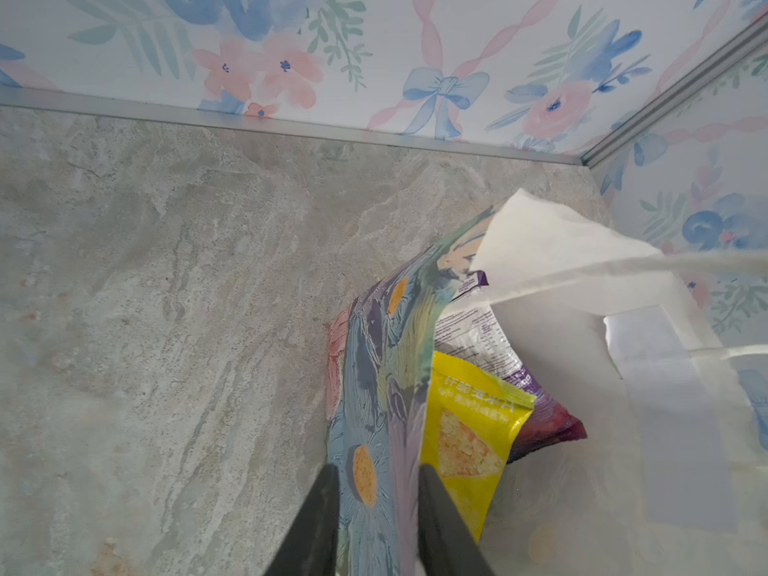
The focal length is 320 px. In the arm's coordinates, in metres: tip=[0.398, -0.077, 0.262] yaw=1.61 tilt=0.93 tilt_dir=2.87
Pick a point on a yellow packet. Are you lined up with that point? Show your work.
Yellow packet: at (479, 411)
Spot straight below the gripper: (274, 455)
Gap right in the image ≈ 0.107 m
Gap up in the image ≈ 0.028 m
Image right, in the arm's axes = (cos(yaw), sin(yaw)) = (cos(1.61), sin(1.61)) = (-0.039, 0.999)
Image up, in the arm's axes = (-sin(yaw), cos(yaw)) = (-0.999, -0.039)
Move = gap right × image right + gap up × image up = 0.107 × (-0.039, 0.999) + 0.028 × (-0.999, -0.039) = (-0.032, 0.106) m
Goal = tip + move = (0.398, -0.077) + (-0.032, 0.106) = (0.366, 0.029) m
Length of the move = √((-0.032)² + 0.106²) = 0.111 m
Lined up (within 0.02 m)? 0.111 ≥ 0.02, so no
